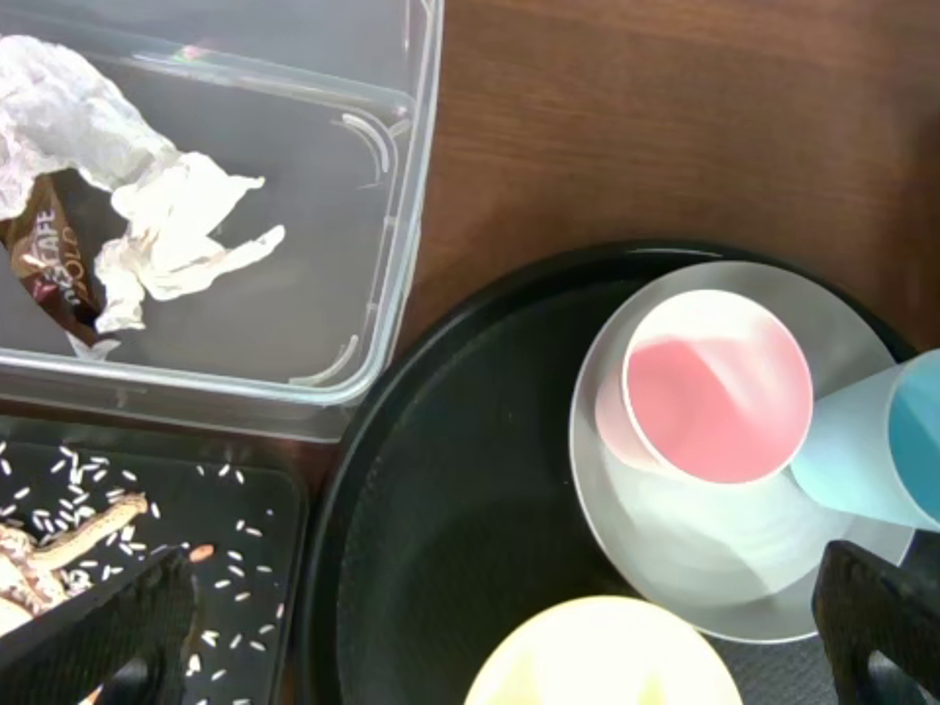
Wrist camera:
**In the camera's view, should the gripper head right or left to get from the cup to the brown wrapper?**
Left.

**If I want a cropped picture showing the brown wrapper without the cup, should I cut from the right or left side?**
Right.

